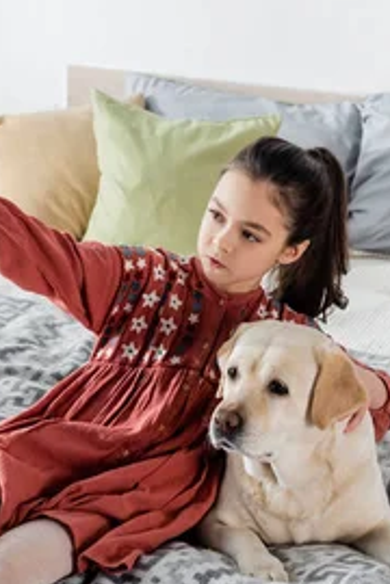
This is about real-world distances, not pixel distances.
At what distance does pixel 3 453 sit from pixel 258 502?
349 mm

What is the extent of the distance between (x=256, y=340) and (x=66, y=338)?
0.92 meters

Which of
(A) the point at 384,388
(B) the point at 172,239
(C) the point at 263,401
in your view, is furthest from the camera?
(B) the point at 172,239

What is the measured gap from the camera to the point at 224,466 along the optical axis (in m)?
2.26

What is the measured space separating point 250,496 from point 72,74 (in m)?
1.97

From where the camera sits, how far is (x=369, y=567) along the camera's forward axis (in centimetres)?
207

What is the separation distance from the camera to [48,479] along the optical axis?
2078 millimetres

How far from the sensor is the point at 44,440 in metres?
2.10

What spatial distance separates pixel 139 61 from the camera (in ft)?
12.8

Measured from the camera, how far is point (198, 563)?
2.02 m

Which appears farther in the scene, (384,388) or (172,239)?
(172,239)

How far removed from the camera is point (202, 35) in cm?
381

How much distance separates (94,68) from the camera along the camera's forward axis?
3.91 m

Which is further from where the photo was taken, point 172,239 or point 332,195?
point 172,239

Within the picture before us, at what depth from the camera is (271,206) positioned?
2199 mm

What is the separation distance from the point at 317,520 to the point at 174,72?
190 cm

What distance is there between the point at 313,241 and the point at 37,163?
1.30 meters

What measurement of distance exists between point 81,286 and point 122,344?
0.12 m

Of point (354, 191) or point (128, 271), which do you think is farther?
point (354, 191)

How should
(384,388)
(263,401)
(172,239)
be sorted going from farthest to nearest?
(172,239), (384,388), (263,401)

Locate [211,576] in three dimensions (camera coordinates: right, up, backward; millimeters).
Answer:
(20, -352, -1992)

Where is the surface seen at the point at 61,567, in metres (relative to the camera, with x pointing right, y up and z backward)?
(-0.16, -0.34, -1.98)

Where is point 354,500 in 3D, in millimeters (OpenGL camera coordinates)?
(211, -277, -2153)
